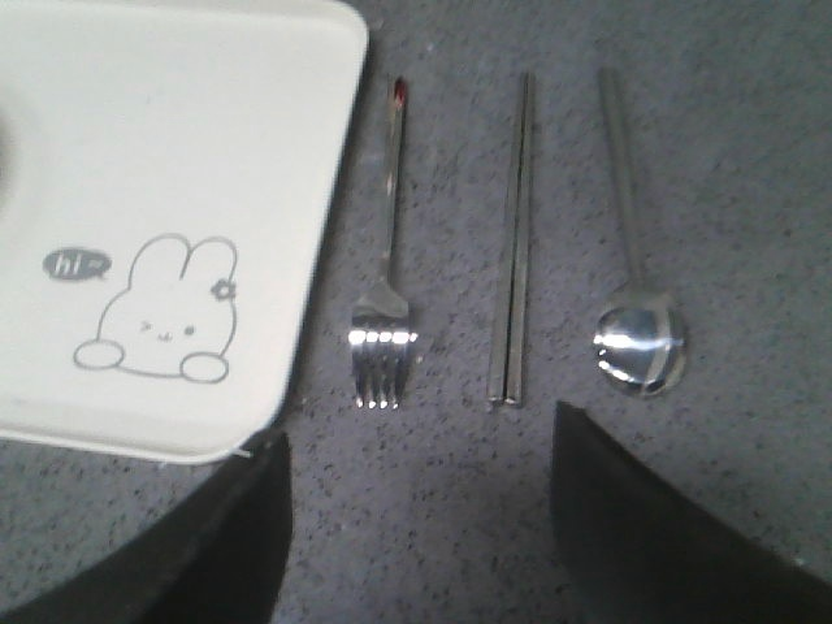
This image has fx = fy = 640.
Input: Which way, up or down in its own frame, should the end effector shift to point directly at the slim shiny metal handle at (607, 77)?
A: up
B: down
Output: A
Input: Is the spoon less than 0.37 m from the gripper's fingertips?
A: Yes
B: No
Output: A
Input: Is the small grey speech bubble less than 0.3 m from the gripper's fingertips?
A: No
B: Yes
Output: B
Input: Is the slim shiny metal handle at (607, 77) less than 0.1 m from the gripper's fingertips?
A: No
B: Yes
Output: A
